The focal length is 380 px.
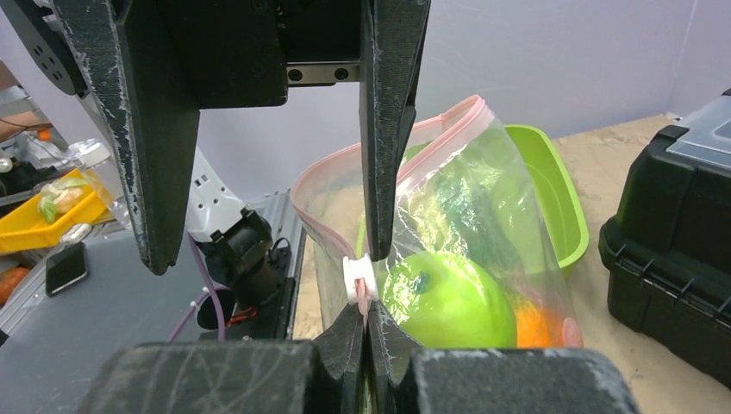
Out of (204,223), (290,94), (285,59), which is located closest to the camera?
(285,59)

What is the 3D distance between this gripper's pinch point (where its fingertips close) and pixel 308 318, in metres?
0.405

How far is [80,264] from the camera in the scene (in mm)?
756

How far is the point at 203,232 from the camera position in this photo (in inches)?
17.73

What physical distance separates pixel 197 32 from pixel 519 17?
0.645 m

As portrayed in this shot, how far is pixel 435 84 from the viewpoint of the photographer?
27.28 inches

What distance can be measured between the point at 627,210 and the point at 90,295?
83.5 centimetres

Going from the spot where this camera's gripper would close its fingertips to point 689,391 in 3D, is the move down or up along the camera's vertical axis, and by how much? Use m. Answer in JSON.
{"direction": "down", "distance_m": 0.130}

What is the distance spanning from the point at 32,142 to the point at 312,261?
1431 mm

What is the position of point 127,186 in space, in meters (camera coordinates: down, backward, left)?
(-0.007, -0.105, 0.069)

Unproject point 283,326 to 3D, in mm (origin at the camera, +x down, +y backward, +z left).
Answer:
(158, -514, 122)

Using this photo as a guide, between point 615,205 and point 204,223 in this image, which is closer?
point 204,223

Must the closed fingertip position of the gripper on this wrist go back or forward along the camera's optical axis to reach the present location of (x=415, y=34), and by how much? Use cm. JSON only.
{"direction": "back", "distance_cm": 3.8}

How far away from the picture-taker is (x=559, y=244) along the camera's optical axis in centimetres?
50.0

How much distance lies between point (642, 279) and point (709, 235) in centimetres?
6.3

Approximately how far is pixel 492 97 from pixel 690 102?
1.164 feet

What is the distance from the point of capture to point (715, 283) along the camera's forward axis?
0.938 ft

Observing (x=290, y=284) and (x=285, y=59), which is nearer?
(x=285, y=59)

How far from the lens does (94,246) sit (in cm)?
82.4

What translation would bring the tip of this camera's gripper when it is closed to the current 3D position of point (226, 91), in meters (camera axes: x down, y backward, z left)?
(-0.085, -0.008, 0.058)

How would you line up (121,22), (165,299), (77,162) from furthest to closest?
(77,162) > (165,299) > (121,22)

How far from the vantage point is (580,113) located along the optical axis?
733 mm

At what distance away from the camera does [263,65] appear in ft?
0.486

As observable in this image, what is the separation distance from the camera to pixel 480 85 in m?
0.697

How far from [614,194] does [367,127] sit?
59.4 centimetres

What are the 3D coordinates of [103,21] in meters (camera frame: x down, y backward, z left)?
(-0.050, -0.098, 0.071)

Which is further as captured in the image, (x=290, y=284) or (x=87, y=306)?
(x=87, y=306)
